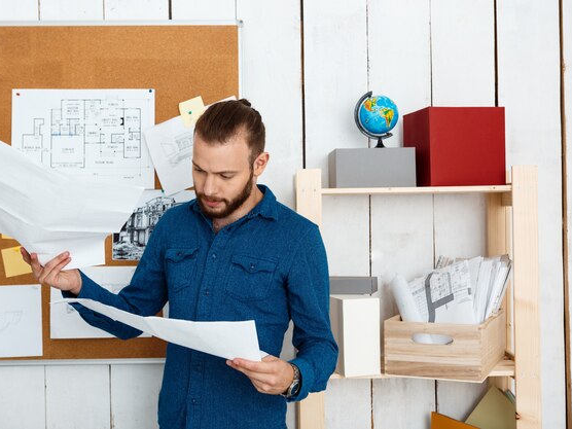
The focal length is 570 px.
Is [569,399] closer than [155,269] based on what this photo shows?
No

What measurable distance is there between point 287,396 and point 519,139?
3.63 ft

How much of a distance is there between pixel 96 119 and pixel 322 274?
2.84ft

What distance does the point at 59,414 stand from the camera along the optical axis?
1.70m

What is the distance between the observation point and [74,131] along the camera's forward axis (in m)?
1.68

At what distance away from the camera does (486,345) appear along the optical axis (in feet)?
4.69

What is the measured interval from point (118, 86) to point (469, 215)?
3.66 ft

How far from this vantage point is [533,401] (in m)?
1.48

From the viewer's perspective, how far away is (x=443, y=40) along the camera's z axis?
1728 millimetres

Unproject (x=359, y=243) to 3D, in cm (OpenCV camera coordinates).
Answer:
(22, 9, 172)

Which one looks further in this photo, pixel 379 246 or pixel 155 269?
pixel 379 246

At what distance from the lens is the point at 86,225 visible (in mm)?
1133

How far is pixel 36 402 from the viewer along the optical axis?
1701 millimetres

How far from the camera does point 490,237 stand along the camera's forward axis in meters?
1.70

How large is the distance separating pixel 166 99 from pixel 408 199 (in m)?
0.78

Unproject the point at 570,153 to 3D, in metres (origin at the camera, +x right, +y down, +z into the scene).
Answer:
(0.86, -0.18, 1.72)

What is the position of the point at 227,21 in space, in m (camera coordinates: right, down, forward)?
(-0.17, -0.57, 1.68)

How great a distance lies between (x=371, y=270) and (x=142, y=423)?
83 cm

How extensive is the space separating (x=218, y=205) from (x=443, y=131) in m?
0.67

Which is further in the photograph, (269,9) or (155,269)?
(269,9)

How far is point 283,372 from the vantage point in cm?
104
